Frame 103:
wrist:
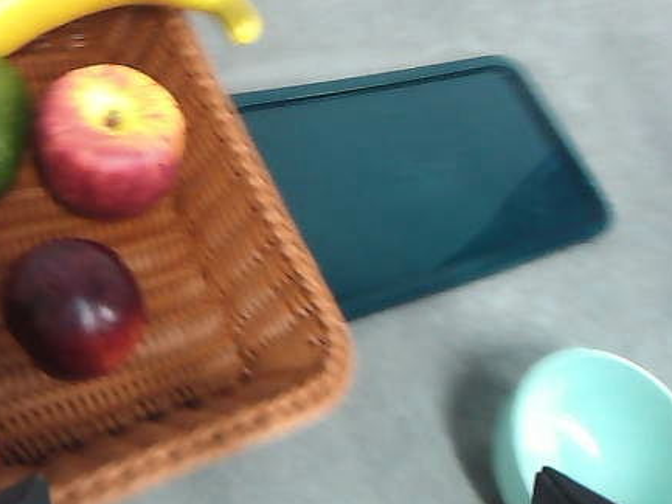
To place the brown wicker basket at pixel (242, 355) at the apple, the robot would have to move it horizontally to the left in the image.
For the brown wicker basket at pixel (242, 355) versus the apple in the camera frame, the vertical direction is down.
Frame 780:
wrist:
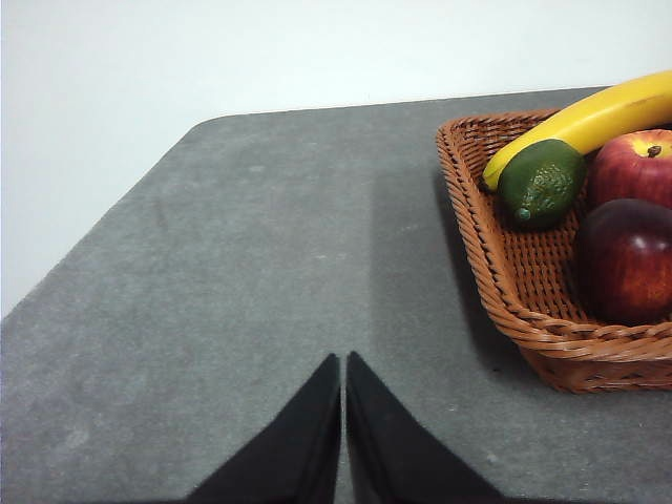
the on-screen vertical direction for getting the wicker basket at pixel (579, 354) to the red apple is up
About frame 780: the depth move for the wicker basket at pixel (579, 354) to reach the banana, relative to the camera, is farther
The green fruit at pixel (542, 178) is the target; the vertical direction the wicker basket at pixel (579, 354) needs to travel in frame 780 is up.
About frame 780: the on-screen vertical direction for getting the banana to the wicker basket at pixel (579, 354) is down
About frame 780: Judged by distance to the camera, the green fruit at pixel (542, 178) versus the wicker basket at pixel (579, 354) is farther.
